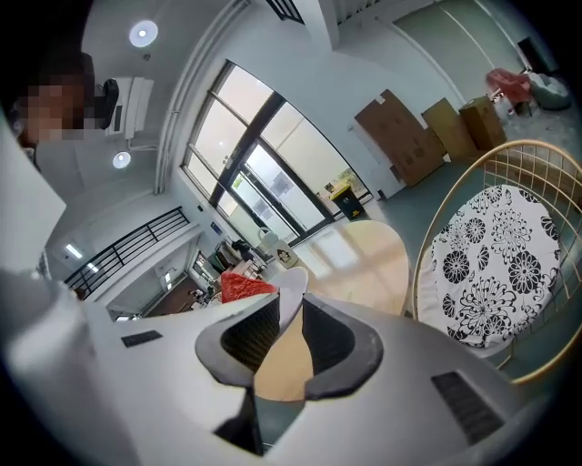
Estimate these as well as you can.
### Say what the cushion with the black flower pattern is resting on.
The cushion is on a gold wire-frame chair.

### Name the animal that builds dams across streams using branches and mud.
The beaver

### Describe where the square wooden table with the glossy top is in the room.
The glossy table is actually round-edged rather than square, and it stands in front of the gripper, next to the wire chair.

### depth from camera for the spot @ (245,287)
It's roughly 15 cm from the lens.

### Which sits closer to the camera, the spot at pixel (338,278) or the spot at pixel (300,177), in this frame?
The nearer one is the spot at pixel (338,278).

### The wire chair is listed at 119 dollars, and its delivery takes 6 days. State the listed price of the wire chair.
The wire chair is listed at 119 dollars.

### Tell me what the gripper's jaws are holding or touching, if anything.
The gripper doesn't appear to be gripping any object; its jaws are open over the table.

